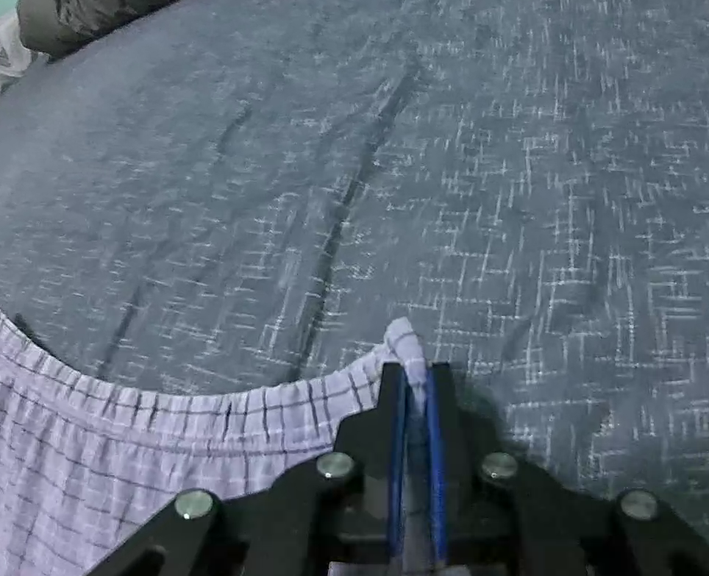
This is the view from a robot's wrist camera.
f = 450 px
What is the distance between the camera and the point at x=390, y=544? I need it in cm. Leave out the unit.
6.9
Work out how far the point at x=351, y=220 is from the camera's viewpoint. I need it in cm. Leave out the unit.
20.9
Tell me if the point at x=90, y=157 is beyond 20 cm from the camera.
Yes.
Quick one: depth of the point at x=202, y=27? I need it in cm. Leave out the unit.
46.3
